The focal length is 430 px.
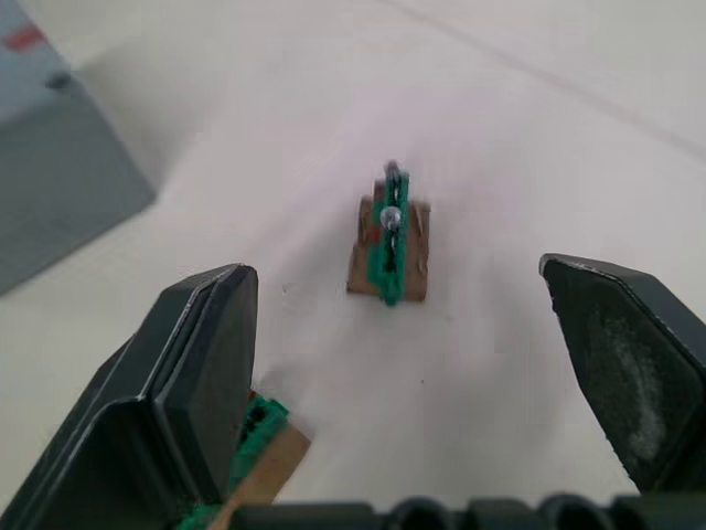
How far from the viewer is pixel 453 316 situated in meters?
0.136

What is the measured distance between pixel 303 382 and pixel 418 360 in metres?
0.035

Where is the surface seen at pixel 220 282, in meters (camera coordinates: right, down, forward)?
(-0.024, 0.004, 0.077)

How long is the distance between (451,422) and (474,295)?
4.2 centimetres

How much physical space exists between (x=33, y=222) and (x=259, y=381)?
9.3 centimetres

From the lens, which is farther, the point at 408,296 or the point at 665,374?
the point at 408,296

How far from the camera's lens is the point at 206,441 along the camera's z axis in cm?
6.2

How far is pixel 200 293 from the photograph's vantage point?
2.83 inches

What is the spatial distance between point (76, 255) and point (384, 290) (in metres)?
0.113

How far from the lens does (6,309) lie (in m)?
0.146

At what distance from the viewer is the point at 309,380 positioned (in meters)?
0.128

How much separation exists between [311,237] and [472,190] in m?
0.063

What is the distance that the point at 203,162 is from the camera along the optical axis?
0.574 ft

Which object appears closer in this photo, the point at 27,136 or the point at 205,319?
the point at 205,319

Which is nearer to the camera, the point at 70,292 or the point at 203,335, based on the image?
the point at 203,335

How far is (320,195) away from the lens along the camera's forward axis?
163mm

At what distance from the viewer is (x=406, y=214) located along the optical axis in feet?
0.494

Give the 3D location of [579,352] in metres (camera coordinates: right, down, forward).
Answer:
(0.045, 0.018, 0.085)

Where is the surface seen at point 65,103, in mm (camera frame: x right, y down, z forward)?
(-84, -46, 124)

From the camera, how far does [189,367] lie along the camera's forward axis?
61 millimetres

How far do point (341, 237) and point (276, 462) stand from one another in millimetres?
76
